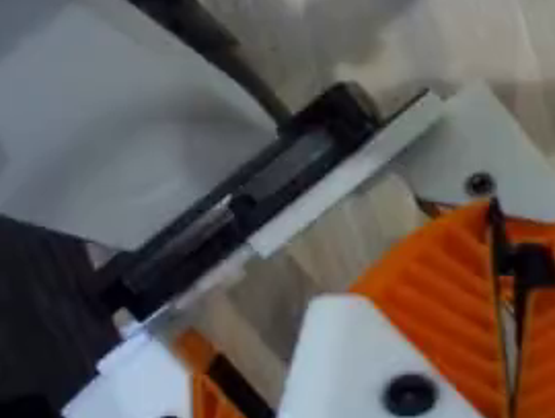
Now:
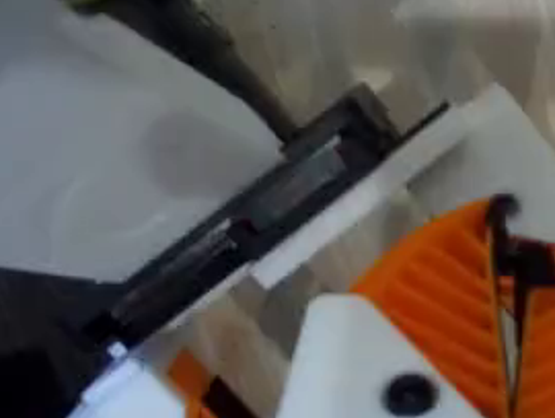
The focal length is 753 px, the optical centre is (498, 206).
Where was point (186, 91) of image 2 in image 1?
[197, 73]
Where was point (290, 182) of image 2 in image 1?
[286, 157]
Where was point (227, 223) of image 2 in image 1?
[228, 198]
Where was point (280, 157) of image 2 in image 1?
[276, 137]
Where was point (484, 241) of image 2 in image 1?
on the gripper
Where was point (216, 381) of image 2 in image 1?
[220, 357]
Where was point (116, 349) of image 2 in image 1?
[127, 322]
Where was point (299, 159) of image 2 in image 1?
[293, 140]
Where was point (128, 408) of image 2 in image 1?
[138, 377]
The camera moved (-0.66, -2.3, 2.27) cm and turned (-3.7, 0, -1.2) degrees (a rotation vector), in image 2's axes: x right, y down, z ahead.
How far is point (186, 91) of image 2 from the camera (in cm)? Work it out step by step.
In image 1: (197, 73)
Lens distortion: small
With the camera's turn undone = (197, 73) rotated by (3.7, 0, 1.2) degrees = (196, 16)
Parallax in y = 16 - 91 = -75 px
Pixels from centre = 16 - 206 = -190 px
Depth = (focal length * move down - pixels from centre * move ahead) / parallax = (753 * (-2.3) - (-190) * 2.27) / (-75) = (-1731.9 - (-431.3)) / (-75) = -1300.6 / (-75) = 17.3 cm
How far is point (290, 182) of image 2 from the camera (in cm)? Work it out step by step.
In image 1: (286, 157)
Lens distortion: small
With the camera's turn undone = (286, 157) rotated by (3.7, 0, 1.2) degrees = (286, 103)
Parallax in y = 103 - 182 = -79 px
Pixels from centre = 103 - 206 = -103 px
Depth = (focal length * move down - pixels from centre * move ahead) / parallax = (753 * (-2.3) - (-103) * 2.27) / (-79) = (-1731.9 - (-233.81)) / (-79) = -1498.09 / (-79) = 19.0 cm
